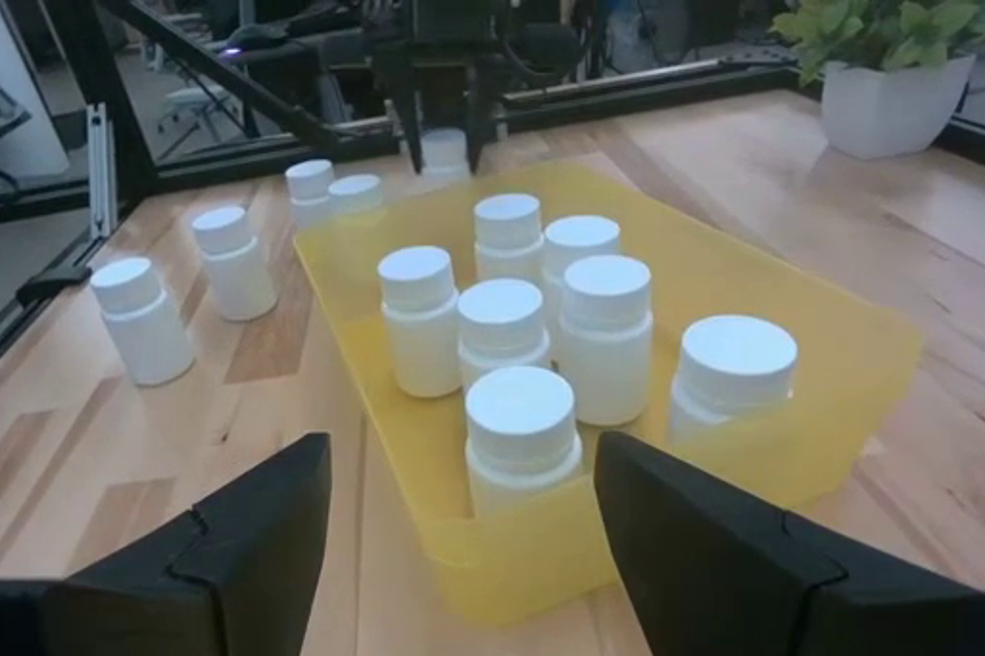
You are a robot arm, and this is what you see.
From the camera, how far is the cap at (413, 269)? [inches] Return JSON.
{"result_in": 11.7}
Before grasping, in my camera's picture, do I need to go up or down to point straight at the yellow basket at (521, 559)? Return JSON.
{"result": "down"}
Does reaching the bottle at (605, 304) mean moving the hand left or right? Return JSON.
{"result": "right"}
How far from the camera would you say the bottle at (605, 304) is? [inches] Return JSON.
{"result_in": 10.0}
